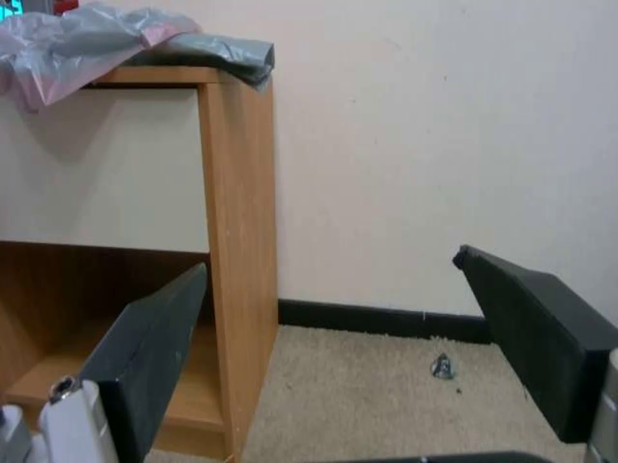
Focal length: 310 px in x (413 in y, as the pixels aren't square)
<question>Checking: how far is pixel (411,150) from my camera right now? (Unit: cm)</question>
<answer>66.8 centimetres</answer>
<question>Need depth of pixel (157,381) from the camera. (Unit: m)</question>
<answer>0.088 metres</answer>
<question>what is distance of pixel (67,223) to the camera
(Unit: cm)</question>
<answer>41.4 centimetres</answer>
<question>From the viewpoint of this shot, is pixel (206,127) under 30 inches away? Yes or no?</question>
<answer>yes</answer>
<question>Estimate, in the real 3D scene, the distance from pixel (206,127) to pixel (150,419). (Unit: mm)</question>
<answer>320 millimetres</answer>
